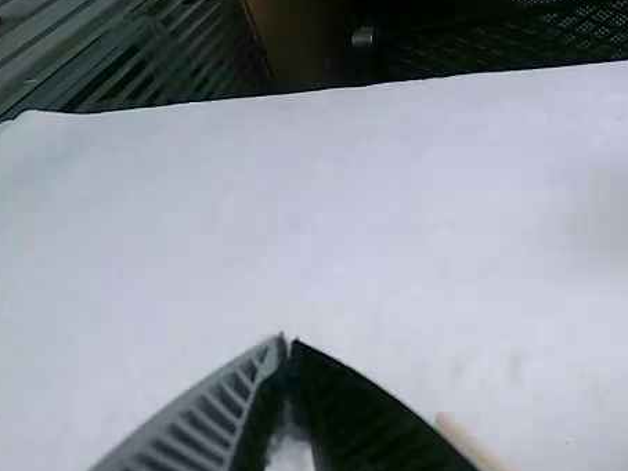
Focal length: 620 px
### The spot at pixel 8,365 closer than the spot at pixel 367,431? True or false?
False

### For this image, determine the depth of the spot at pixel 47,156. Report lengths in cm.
54.1

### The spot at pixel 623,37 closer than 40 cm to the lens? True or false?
False

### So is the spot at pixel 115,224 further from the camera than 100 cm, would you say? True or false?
False

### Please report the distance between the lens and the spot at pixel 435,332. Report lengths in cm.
27.9

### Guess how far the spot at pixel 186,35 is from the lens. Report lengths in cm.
105.1

